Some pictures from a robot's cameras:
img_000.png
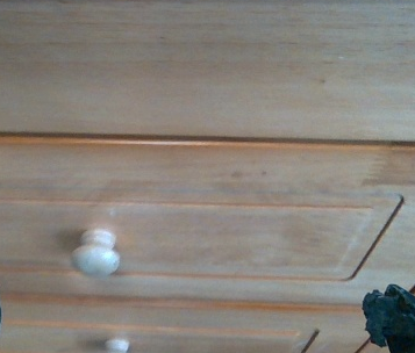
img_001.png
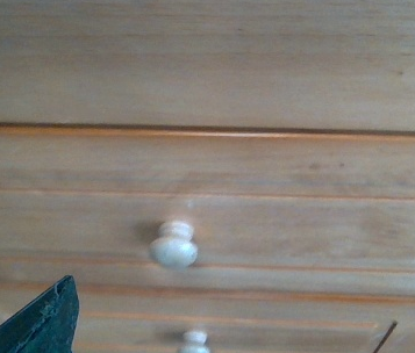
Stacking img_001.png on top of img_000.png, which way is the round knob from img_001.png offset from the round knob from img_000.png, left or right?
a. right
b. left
a. right

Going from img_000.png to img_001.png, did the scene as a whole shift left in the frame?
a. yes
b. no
b. no

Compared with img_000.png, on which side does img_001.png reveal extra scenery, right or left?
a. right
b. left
b. left

